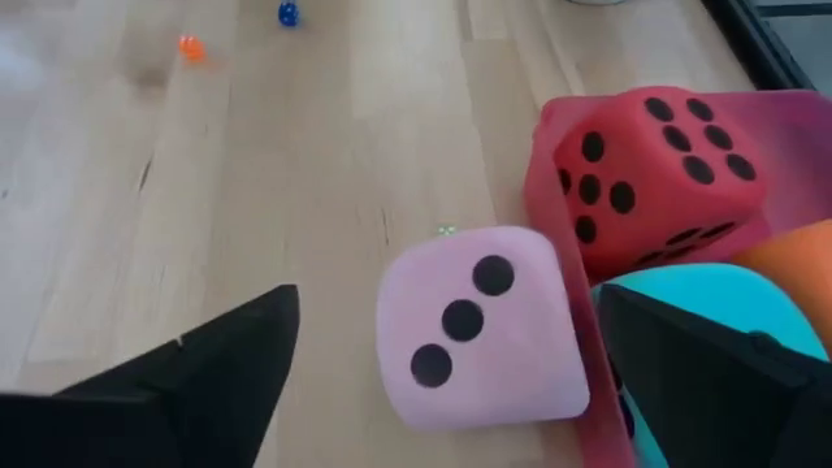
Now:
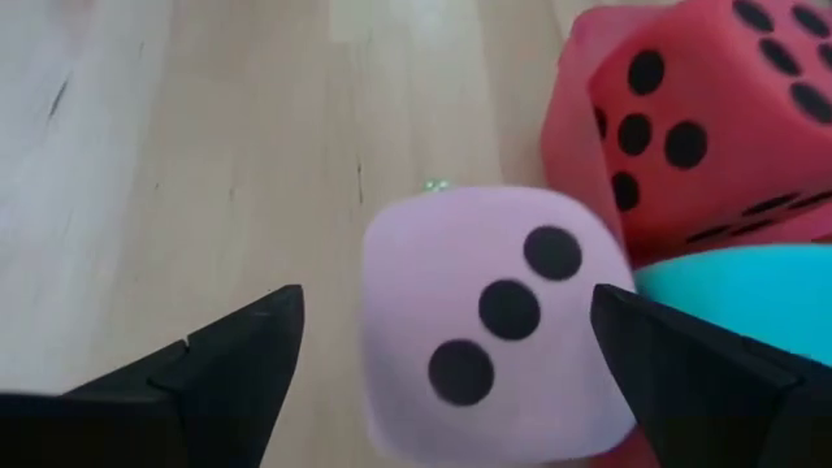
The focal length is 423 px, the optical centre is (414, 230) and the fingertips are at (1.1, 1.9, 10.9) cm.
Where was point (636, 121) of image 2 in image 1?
[589, 180]
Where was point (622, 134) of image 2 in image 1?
[581, 189]
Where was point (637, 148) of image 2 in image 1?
[592, 199]
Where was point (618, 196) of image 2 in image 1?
[580, 233]
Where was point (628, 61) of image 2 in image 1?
[580, 138]
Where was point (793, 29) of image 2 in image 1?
[687, 117]
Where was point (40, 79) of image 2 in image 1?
[130, 158]
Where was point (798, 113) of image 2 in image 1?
[689, 177]
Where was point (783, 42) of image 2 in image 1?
[679, 127]
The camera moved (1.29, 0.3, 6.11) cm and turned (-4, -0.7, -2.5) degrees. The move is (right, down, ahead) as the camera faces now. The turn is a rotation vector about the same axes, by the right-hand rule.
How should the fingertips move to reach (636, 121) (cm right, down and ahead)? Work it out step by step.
In image 1: (589, 180)
Lens distortion: small
Corrected for the turn = (589, 180) rotated by (4, 0.7, 2.5) degrees = (600, 157)
Shift in x = 600 - 636 = -36 px
Pixels from centre = 600 - 414 = 186 px
Depth = (focal length × move right - pixels from centre × move ahead) / shift = (423 × 1.29 - 186 × 6.11) / (-36) = (545.67 - 1136.46) / (-36) = -590.79 / (-36) = 16.4 cm
Right of the camera = (x - centre x) × depth / focal length = (636 - 414) × 16.4 / 423 = 8.6 cm
Down from the camera = (y - centre y) × depth / focal length = (121 - 230) × 16.4 / 423 = -4.2 cm
Offset = (right, down, depth) - fingertips = (8.6, -4.2, 16.4) - (1.1, 1.9, 10.9) = (7.5, -6.1, 5.5) cm
Between the fingers? no
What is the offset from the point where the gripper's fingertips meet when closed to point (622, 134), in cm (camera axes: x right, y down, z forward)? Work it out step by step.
In image 1: (581, 189)
Lens distortion: small
Corrected for the turn = (581, 189) rotated by (4, 0.7, 2.5) degrees = (591, 166)
Shift in y = 166 - 134 = 32 px
Pixels from centre = 166 - 230 = -64 px
Depth = (focal length × move down - pixels from centre × move ahead) / shift = (423 × 0.3 - (-64) × 6.11) / 32 = (126.9 - (-391.04)) / 32 = 517.94 / 32 = 16.2 cm
Right of the camera = (x - centre x) × depth / focal length = (622 - 414) × 16.2 / 423 = 8.0 cm
Down from the camera = (y - centre y) × depth / focal length = (134 - 230) × 16.2 / 423 = -3.7 cm
Offset = (right, down, depth) - fingertips = (8.0, -3.7, 16.2) - (1.1, 1.9, 10.9) = (6.9, -5.6, 5.3) cm
Between the fingers? no
